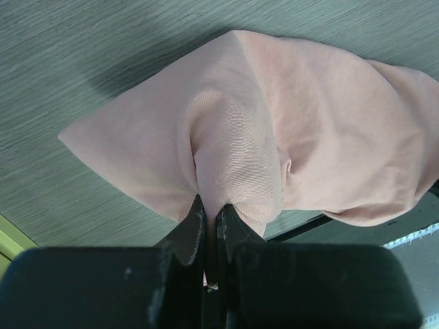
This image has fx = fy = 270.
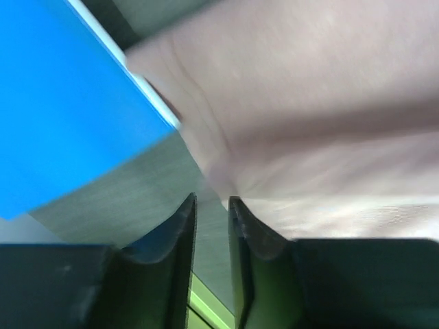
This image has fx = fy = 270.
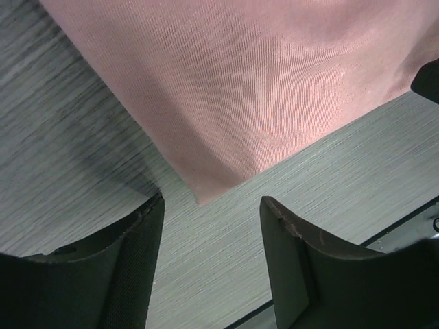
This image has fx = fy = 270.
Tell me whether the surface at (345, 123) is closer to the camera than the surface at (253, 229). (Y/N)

Y

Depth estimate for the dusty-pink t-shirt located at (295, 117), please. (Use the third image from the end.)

The picture puts the dusty-pink t-shirt located at (295, 117) at a depth of 0.247 m.

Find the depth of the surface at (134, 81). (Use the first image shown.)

The camera sees the surface at (134, 81) at a depth of 0.232 m.

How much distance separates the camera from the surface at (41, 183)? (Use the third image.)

The surface at (41, 183) lies at roughly 0.119 m from the camera.

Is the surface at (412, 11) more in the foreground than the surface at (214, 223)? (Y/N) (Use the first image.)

N

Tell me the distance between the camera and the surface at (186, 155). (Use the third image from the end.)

The surface at (186, 155) sits 0.144 m from the camera.

